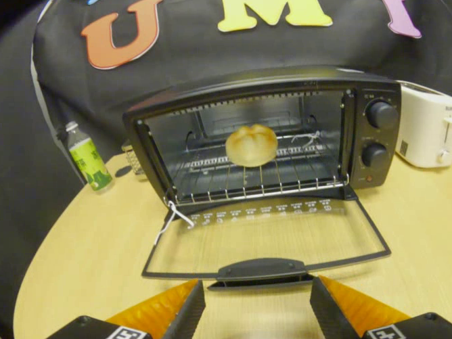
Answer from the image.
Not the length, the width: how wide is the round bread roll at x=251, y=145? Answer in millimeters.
Approximately 66 mm
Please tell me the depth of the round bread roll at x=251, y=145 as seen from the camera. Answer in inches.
Approximately 10 in
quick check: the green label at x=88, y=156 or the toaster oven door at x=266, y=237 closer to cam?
The toaster oven door
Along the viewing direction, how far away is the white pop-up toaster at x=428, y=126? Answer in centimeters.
Approximately 27 cm
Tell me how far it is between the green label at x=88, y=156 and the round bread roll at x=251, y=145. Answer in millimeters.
Approximately 375 mm
